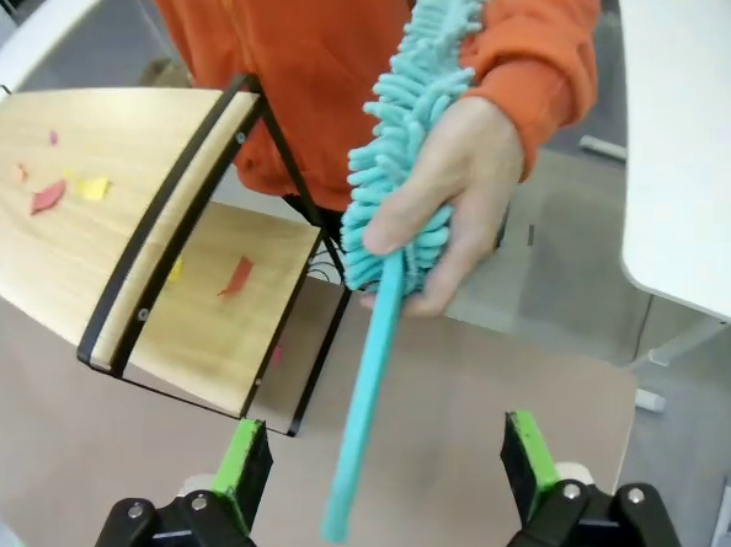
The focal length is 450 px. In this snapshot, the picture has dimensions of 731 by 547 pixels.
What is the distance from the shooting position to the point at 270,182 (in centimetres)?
76.1

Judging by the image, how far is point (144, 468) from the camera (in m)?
0.518

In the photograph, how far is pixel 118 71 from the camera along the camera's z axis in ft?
7.030

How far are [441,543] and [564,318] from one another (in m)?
1.155

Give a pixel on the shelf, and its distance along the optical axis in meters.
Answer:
[169, 213], 0.245 meters

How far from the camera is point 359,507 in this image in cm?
46.8

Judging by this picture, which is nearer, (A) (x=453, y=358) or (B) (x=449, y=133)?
(B) (x=449, y=133)

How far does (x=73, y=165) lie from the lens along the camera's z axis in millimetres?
290

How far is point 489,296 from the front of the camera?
4.906 ft

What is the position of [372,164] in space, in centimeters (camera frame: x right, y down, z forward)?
(0.4, -6.2, 24.7)

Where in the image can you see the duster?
[373, 357]

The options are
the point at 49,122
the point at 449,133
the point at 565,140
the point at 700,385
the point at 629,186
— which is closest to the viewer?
the point at 449,133

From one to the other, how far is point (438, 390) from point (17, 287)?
0.447 meters

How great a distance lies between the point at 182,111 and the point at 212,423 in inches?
15.88

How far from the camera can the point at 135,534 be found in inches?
3.05

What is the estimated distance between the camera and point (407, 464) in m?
0.483

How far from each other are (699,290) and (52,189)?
770mm

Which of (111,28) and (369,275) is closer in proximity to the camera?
(369,275)

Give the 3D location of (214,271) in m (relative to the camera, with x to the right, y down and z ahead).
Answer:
(-0.154, -0.003, 0.439)
